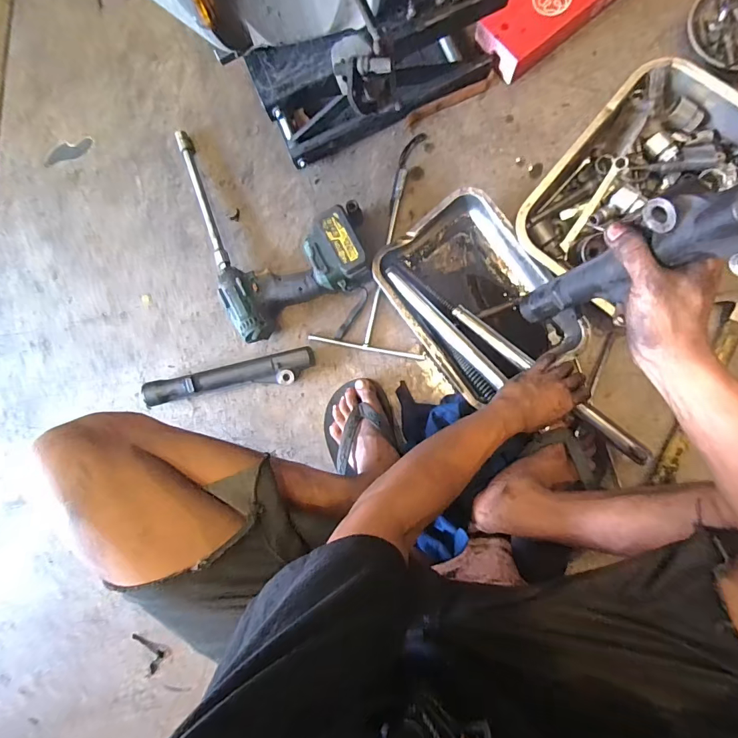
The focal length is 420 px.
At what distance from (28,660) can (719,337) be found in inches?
51.78

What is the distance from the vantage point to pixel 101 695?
2.487ft

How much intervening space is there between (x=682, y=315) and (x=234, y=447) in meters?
0.46

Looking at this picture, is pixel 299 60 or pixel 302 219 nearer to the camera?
pixel 299 60

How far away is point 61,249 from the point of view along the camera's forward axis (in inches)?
30.31

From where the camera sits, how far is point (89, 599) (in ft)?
2.47

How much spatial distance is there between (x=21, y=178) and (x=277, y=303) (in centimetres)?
57.5

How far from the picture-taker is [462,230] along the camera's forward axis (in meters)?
0.70

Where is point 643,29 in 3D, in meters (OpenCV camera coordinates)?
(0.466, -0.576, 0.708)

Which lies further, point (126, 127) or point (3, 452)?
point (3, 452)

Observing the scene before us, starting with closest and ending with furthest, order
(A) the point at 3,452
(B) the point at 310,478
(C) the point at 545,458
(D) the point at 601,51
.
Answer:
(B) the point at 310,478 < (C) the point at 545,458 < (D) the point at 601,51 < (A) the point at 3,452

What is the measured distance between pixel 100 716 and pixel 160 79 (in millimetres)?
1183

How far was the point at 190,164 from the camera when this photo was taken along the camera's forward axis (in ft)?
2.43

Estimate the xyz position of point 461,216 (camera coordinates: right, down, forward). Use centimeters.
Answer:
(15.3, -25.3, 69.0)

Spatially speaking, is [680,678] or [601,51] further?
[601,51]

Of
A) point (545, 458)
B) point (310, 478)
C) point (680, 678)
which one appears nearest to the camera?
point (680, 678)

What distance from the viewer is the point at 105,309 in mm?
761

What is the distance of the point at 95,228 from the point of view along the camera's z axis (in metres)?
0.77

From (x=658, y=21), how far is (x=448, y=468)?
852 millimetres

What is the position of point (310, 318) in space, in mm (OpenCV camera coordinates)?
(-102, -88, 727)

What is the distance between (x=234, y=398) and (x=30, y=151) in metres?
0.61

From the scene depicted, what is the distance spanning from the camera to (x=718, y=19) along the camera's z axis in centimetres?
67.3

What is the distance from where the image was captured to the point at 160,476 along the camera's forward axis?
1.395ft
